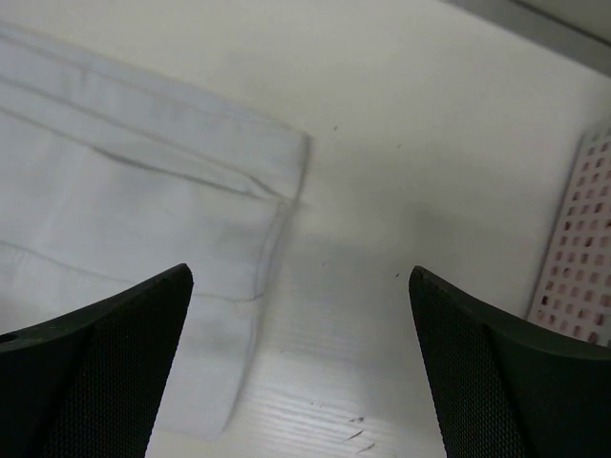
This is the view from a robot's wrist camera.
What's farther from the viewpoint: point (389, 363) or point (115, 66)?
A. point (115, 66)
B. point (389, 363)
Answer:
B.
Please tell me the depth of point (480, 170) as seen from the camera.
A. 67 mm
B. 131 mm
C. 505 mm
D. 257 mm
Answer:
D.
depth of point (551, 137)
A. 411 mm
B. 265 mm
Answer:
B.
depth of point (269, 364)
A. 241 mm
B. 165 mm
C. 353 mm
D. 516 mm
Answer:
A.
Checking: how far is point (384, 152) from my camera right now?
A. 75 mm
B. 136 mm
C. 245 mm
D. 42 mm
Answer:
C.
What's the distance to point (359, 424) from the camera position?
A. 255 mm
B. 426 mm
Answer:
A.
